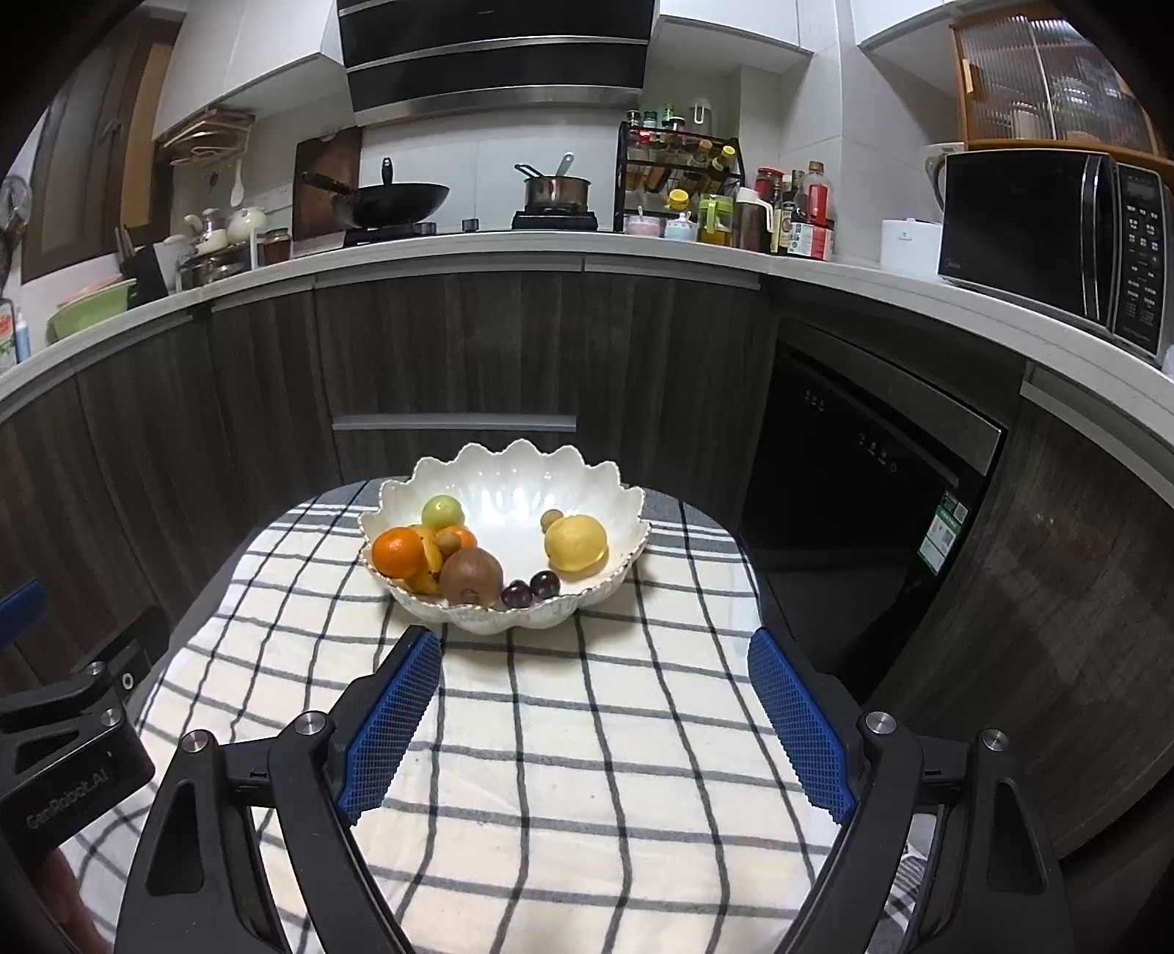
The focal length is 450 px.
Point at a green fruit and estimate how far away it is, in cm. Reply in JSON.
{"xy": [442, 511], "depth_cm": 45.7}
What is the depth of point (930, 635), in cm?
38.9
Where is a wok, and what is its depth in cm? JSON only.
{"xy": [400, 199], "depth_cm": 84.4}
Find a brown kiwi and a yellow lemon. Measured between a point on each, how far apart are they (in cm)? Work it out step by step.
Brown kiwi: at (472, 575), depth: about 37.1 cm
Yellow lemon: at (577, 545), depth: about 41.8 cm
Offset in the image plane: about 9.1 cm
Depth offset = 41.8 - 37.1 = 4.7 cm
Straight-line distance = sqrt(offset in the image plane^2 + depth offset^2) = sqrt(9.1^2 + 4.7^2) = 10.2 cm
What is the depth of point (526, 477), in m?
0.542
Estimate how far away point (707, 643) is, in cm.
38.3
